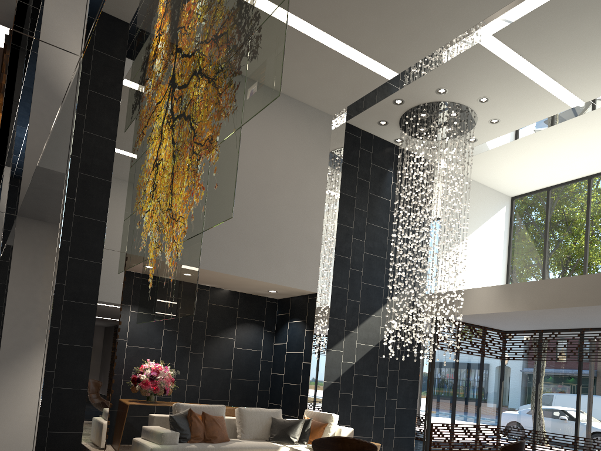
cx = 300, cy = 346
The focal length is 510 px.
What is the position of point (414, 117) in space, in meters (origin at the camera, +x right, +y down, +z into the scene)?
(1.95, -3.93, 8.67)

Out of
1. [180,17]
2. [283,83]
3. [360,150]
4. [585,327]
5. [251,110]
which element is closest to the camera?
[251,110]

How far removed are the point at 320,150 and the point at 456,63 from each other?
250cm

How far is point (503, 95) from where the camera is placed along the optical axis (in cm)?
782

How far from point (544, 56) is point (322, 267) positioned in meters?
4.32

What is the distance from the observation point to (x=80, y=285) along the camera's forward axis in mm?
6567

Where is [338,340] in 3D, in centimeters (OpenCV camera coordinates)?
(67, -11, 891)

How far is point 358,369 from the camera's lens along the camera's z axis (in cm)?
916

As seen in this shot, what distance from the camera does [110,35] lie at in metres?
6.79

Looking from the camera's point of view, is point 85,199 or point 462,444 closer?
point 85,199

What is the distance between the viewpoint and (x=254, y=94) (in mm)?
2967

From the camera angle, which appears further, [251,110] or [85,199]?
[85,199]

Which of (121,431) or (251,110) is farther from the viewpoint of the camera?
(121,431)

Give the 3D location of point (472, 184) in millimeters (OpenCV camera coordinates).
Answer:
(3735, -3533, 10972)

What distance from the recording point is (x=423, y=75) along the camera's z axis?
750 cm

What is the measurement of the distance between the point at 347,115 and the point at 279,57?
6602 millimetres

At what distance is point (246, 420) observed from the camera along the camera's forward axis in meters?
6.85

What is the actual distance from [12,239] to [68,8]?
104 centimetres

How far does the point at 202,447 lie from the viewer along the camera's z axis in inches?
231

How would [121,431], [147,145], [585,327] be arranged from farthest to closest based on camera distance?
[585,327], [121,431], [147,145]

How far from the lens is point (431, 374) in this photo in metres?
10.2

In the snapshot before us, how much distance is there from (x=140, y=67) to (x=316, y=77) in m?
3.24

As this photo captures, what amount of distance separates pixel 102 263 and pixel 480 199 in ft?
26.9
